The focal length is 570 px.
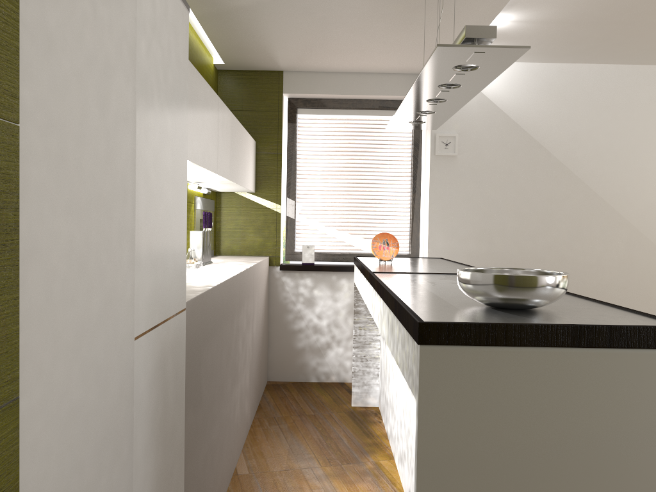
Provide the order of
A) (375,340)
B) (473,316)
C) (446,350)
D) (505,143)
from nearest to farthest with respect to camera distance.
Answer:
(446,350), (473,316), (375,340), (505,143)

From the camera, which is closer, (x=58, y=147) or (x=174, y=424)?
(x=58, y=147)

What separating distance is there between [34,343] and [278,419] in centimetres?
323

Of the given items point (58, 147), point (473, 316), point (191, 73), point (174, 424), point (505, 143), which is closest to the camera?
point (58, 147)

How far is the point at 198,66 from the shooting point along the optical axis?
4.10 meters

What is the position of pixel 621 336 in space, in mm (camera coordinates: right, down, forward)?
(689, 213, 1335)

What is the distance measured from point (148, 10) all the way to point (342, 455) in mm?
2699

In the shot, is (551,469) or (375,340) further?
(375,340)

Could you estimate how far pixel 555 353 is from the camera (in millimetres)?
1338

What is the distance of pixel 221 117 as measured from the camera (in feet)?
10.6

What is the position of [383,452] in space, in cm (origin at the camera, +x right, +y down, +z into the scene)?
(33, 124, 342)

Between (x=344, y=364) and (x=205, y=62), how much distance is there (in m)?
2.72

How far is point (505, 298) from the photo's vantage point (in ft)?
5.03

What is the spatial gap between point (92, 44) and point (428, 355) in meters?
0.98

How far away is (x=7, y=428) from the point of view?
0.84 meters

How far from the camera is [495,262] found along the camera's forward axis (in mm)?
4798

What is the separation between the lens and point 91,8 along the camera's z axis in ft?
3.65

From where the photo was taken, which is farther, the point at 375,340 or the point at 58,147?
the point at 375,340

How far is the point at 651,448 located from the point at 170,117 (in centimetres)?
155

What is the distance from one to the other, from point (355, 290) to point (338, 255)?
844mm

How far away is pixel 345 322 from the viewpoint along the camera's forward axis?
492cm

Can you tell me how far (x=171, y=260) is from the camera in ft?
5.72

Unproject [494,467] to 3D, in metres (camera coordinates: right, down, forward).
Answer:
(0.40, 0.53, 1.35)
